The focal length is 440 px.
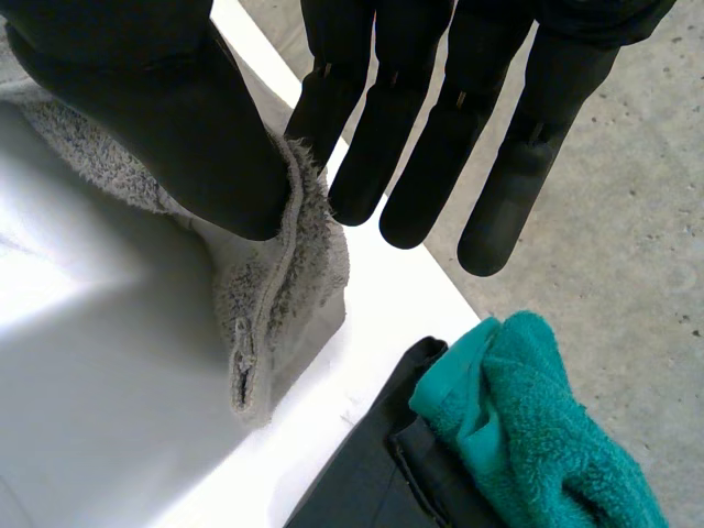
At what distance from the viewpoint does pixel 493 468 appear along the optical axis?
0.690 feet

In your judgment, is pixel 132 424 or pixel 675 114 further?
pixel 675 114

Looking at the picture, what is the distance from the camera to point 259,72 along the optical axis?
0.518 m

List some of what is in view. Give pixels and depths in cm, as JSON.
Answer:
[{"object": "dark cloth", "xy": [375, 472], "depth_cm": 23.2}]

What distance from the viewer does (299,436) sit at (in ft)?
0.753

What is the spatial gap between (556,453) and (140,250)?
214mm

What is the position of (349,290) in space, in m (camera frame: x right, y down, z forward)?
(0.001, 0.026, 0.368)

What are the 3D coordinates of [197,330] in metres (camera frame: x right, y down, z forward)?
(-0.074, 0.035, 0.213)

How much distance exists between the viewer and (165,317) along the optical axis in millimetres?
204

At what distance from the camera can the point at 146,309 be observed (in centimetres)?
19.8

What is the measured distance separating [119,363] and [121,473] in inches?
1.67

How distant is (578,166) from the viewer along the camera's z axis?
1.748ft

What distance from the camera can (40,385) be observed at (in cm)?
14.9

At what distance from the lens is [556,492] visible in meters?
0.184

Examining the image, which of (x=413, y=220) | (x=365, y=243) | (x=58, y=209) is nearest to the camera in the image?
(x=413, y=220)

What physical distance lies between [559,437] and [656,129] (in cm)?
46.4

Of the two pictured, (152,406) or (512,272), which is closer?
(152,406)

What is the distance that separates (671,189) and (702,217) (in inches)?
1.81
